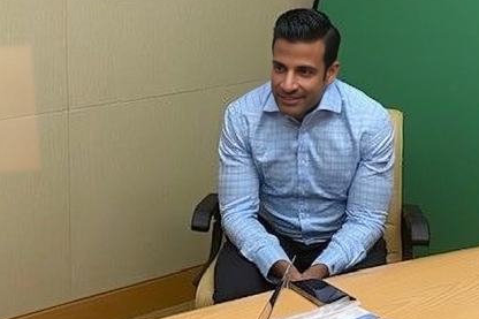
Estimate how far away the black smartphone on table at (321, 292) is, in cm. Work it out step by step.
Edges: (289, 283), (354, 300)
Actual span ≈ 13.6 cm
Apparent span = sqrt((354 - 289)^2 + (300 - 283)^2) = 67 px
Focal length ≈ 1040 px
Depth = focal length * actual span / apparent span = 1040 * 13.6 / 67 = 211.1 cm
